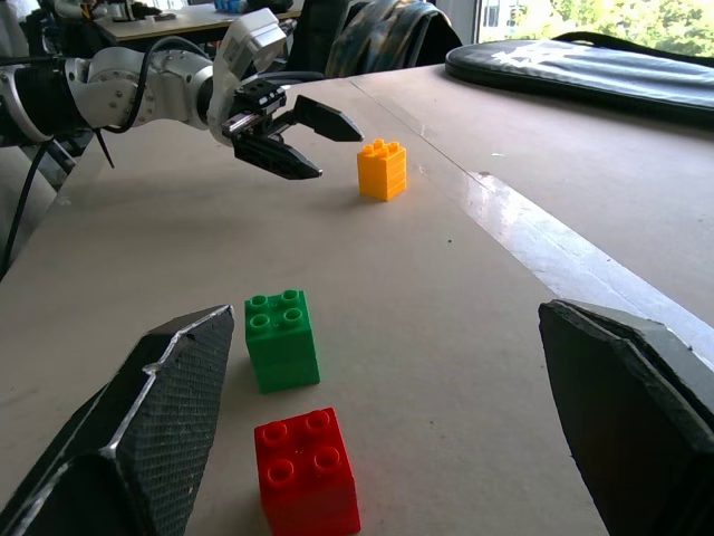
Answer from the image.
The spot at <664, 201> and the spot at <505, 132>: which one is nearer to the camera?
the spot at <664, 201>
Work out how far the spot at <588, 369> is from the spot at <664, 201>.
32.7 centimeters
In this picture, how far from the camera is the spot at <708, 141>?
41.7 centimeters
Give me the range from the camera to the spot at <588, 369>.
7.9 centimeters
Using depth, how far is the spot at <290, 461> from the spot at <145, 105>?
35.5 centimeters
